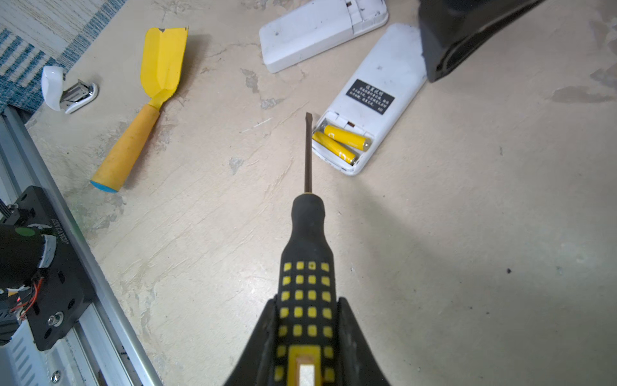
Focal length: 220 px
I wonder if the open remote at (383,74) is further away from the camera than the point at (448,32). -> Yes
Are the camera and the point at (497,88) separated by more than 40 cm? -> No
